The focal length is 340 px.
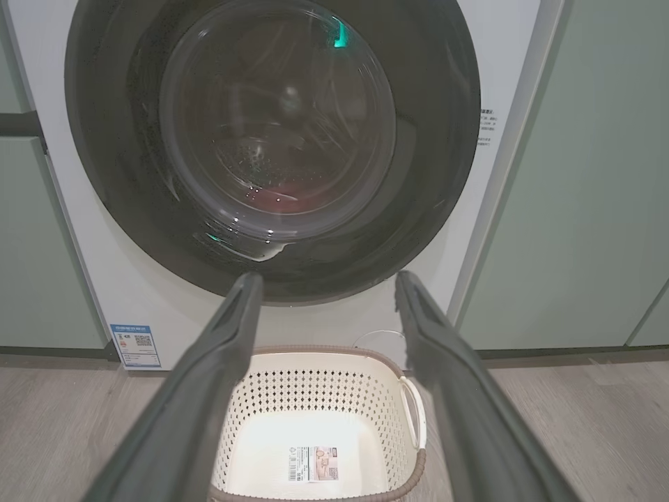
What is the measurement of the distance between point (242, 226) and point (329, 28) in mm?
294

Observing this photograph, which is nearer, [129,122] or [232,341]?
[232,341]

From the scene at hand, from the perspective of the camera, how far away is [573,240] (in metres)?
0.566

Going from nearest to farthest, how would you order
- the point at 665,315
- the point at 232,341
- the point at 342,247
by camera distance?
the point at 232,341
the point at 342,247
the point at 665,315

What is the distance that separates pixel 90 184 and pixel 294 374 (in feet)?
1.402

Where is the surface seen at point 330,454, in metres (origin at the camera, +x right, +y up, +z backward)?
(-0.007, -0.339, -0.575)

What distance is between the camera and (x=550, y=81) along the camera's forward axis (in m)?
0.423

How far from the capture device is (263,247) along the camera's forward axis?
0.517 metres

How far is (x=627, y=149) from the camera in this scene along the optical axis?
484 mm

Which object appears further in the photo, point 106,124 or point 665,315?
point 665,315

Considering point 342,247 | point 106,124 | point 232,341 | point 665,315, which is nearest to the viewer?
point 232,341

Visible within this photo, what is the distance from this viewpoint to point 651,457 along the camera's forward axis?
1.987ft

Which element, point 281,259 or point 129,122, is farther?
point 281,259

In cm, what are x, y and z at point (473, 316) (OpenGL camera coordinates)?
(26.0, -12.3, -64.3)

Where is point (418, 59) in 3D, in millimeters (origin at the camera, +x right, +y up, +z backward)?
(95, 218, -377)

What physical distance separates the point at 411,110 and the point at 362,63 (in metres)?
0.082

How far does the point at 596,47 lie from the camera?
1.331 feet

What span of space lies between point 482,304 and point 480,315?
0.094 feet

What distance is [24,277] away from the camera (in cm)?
53.9

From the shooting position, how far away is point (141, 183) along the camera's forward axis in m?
0.441

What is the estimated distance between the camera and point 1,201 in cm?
46.4

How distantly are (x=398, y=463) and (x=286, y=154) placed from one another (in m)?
0.474

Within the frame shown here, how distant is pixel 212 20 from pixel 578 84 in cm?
46.2
